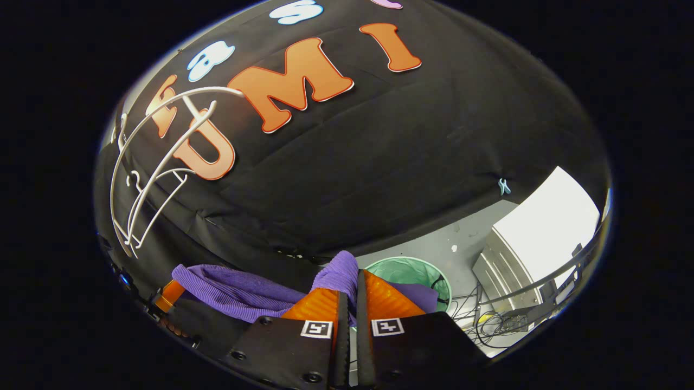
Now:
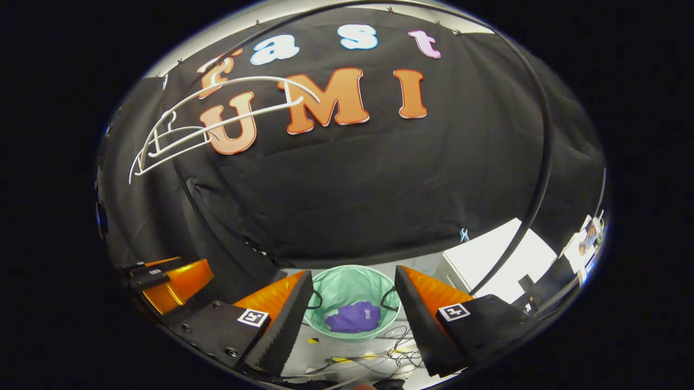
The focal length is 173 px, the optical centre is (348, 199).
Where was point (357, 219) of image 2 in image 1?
[385, 198]
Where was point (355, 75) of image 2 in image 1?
[313, 44]
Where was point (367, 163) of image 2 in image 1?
[373, 135]
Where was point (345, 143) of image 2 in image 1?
[338, 119]
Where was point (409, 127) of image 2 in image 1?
[407, 81]
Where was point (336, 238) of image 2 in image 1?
[369, 222]
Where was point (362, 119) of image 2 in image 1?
[346, 88]
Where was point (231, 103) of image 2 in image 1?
[192, 128]
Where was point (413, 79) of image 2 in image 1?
[387, 31]
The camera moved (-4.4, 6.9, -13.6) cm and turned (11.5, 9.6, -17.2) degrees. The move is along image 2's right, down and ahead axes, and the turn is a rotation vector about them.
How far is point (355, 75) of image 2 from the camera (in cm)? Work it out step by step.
Same point in image 1: (313, 44)
Lens distortion: too large to triangulate
Depth by eye ≈ 55.4 cm
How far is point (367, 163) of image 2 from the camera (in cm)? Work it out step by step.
Same point in image 1: (373, 135)
Lens distortion: too large to triangulate
Depth by eye ≈ 80.0 cm
